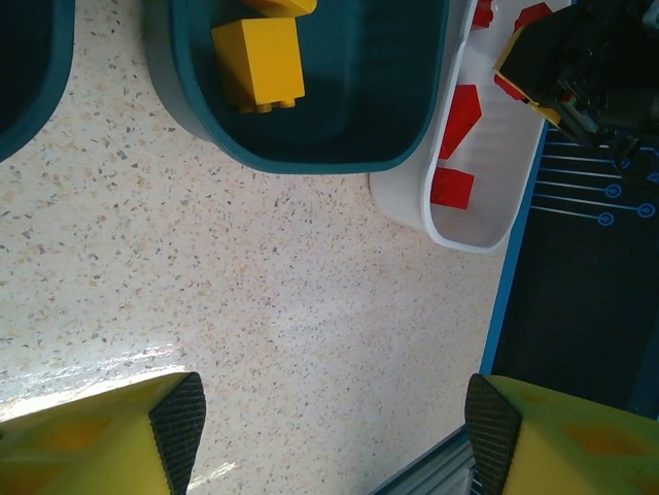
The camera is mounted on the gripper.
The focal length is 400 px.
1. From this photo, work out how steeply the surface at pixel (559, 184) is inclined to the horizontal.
85 deg
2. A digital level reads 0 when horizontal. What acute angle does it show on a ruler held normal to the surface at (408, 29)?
6 deg
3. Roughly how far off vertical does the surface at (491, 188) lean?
3 deg
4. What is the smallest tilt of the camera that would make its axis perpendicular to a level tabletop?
46 deg
